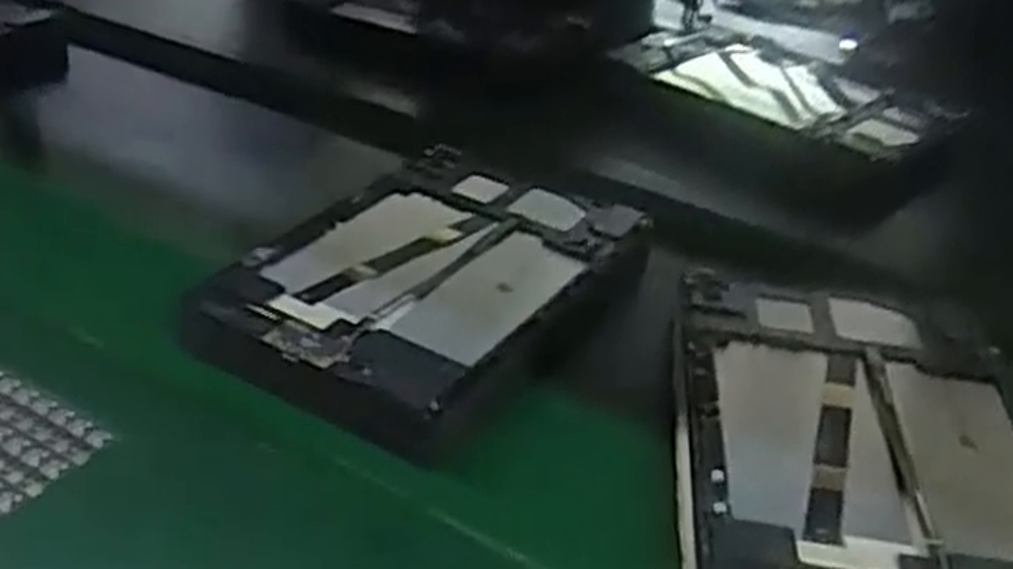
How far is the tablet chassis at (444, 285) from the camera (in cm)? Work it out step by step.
Edge pixels: (179, 335), (650, 226)
True size ≈ 25.9 cm
Apparent size = √((650 - 179)² + (335 - 226)²) = 483 px
Focal length ≈ 1050 px
Distance from the camera = focal length · true size / apparent size = 1050 · 25.9 / 483 = 56.3 cm
